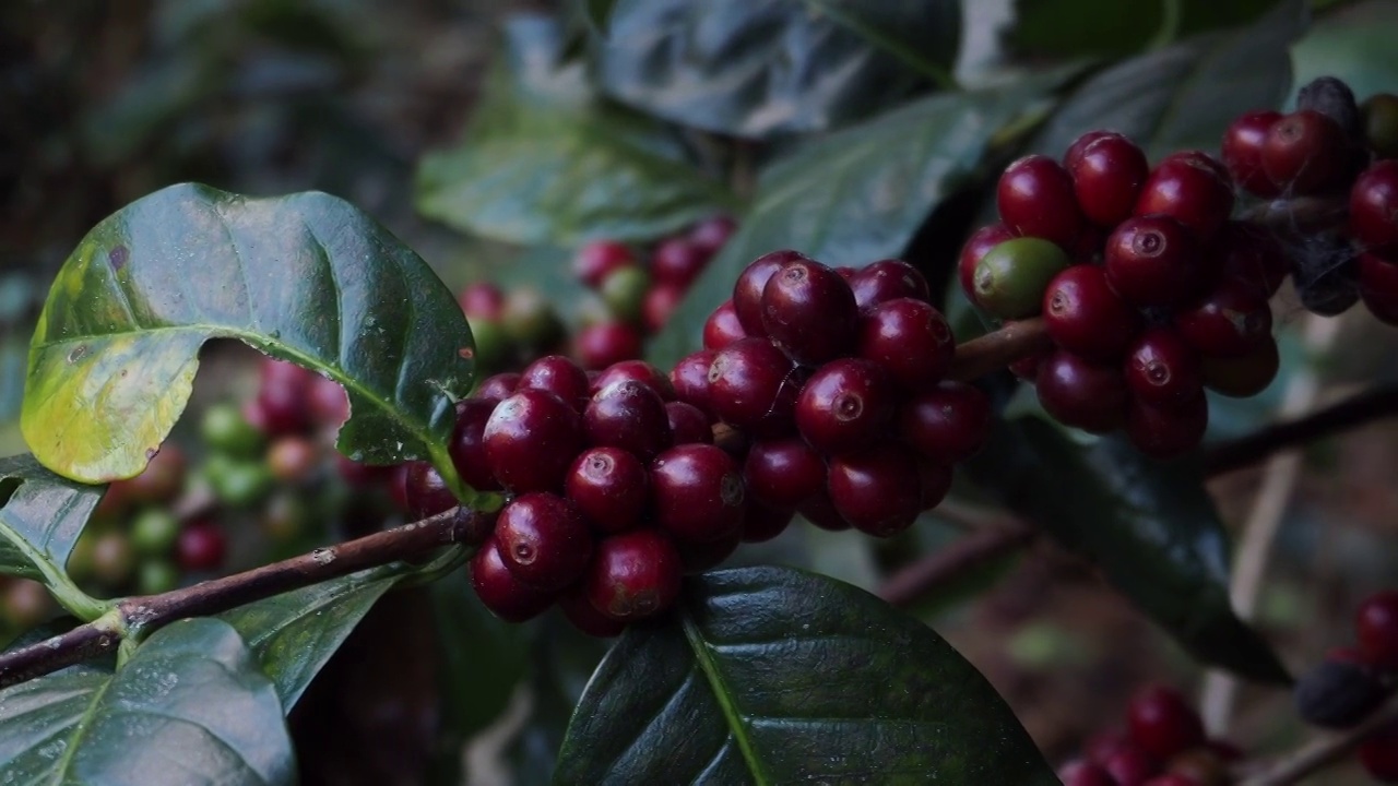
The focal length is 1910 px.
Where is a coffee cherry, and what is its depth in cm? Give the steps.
Location: (532, 441)
Opposite edges: (512, 490), (553, 394)
Span in pixels = √((553 - 512)² + (490 - 394)²) = 104 px
Actual span ≈ 1.4 cm
Depth = focal length × actual span / span in pixels = 1910 × 1.4 / 104 = 25.7 cm
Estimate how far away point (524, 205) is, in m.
0.49
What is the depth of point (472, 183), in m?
0.51
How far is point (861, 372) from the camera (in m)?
0.27
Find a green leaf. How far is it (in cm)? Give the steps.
Location: (789, 694)
Opposite edges: (588, 686), (1007, 706)
Span in pixels = √((1007 - 588)² + (706 - 686)²) = 419 px
Actual span ≈ 6.0 cm
Depth = focal length × actual span / span in pixels = 1910 × 6.0 / 419 = 27.4 cm
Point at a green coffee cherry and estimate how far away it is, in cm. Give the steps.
Location: (1017, 276)
Opposite edges: (980, 305), (1056, 245)
Span in pixels = √((1056 - 980)² + (305 - 245)²) = 97 px
Actual span ≈ 1.4 cm
Depth = focal length × actual span / span in pixels = 1910 × 1.4 / 97 = 27.6 cm
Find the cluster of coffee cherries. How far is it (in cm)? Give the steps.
Location: (1153, 749)
Opposite edges: (1058, 770), (1229, 742)
Span in pixels = √((1229 - 1058)² + (770 - 742)²) = 173 px
Actual span ≈ 3.6 cm
Depth = focal length × actual span / span in pixels = 1910 × 3.6 / 173 = 39.7 cm
